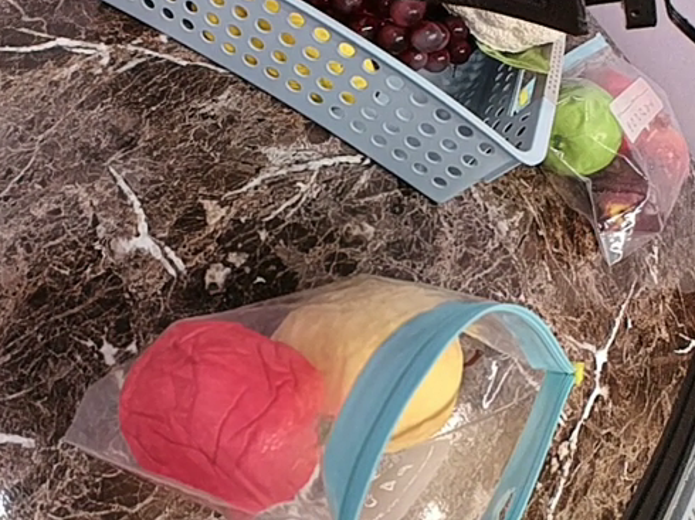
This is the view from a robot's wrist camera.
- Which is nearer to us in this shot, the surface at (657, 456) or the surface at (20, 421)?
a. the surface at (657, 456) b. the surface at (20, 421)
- b.
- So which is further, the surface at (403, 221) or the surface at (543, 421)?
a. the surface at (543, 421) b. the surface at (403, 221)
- b.
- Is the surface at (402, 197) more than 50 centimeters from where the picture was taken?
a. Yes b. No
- b.
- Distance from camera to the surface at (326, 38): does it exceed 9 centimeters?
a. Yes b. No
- a.
